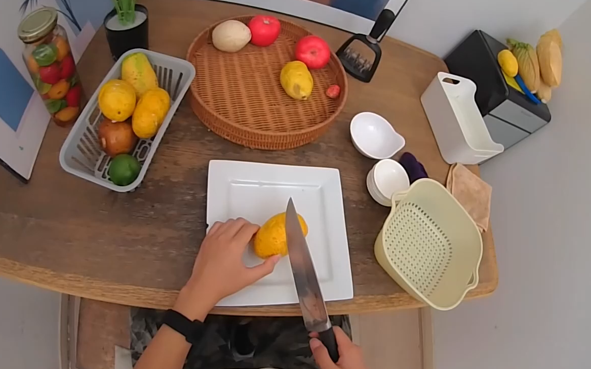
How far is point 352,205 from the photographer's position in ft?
1.93

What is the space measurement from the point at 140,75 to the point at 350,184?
44.4 cm

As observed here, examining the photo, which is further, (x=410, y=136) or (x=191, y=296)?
(x=410, y=136)

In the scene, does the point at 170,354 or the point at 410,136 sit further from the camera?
the point at 410,136

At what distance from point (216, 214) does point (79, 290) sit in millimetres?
272

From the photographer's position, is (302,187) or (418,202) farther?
(418,202)

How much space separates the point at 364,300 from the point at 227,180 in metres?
0.32

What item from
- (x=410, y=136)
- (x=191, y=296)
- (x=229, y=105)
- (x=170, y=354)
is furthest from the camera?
(x=410, y=136)

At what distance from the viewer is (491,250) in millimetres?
647

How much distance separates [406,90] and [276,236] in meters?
0.56

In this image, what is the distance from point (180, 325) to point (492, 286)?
0.67 m

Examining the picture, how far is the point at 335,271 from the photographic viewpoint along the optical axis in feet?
1.66

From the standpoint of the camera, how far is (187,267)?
459 millimetres

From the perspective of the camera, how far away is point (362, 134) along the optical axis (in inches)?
24.06

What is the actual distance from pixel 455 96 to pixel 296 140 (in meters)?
0.53

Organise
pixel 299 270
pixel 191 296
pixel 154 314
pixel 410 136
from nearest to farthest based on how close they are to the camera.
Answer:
1. pixel 191 296
2. pixel 299 270
3. pixel 154 314
4. pixel 410 136

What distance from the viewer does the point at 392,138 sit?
0.62 meters

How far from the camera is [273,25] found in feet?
2.06

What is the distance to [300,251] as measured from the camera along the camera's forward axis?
433mm

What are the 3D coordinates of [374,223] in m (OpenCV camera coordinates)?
(0.152, 0.076, 0.583)

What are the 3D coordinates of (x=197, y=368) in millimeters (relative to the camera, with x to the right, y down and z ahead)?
(-175, 315, 450)

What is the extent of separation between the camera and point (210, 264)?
41.0cm

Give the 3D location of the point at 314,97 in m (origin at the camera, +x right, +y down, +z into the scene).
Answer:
(0.040, -0.188, 0.656)
